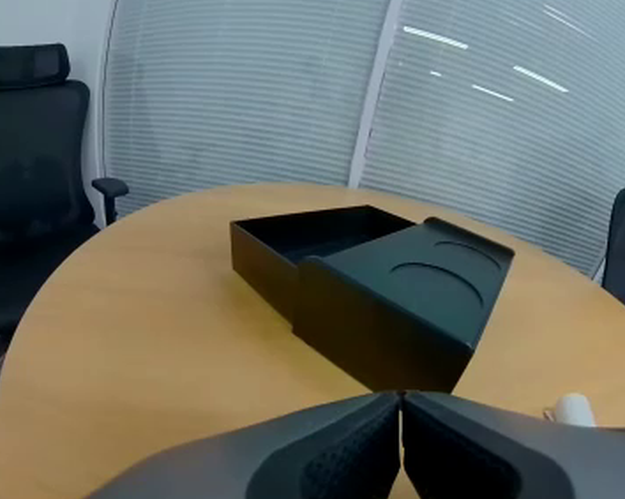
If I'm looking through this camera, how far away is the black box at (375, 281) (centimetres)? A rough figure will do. 17 centimeters
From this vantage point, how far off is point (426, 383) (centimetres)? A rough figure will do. 14 centimeters
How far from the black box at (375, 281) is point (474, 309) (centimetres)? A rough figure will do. 7 centimeters
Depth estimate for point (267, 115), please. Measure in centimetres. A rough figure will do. 81 centimeters
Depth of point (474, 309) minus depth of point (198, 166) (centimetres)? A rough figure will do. -78 centimeters
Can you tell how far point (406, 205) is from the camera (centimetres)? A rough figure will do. 70 centimeters
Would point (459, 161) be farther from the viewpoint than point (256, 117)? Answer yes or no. No
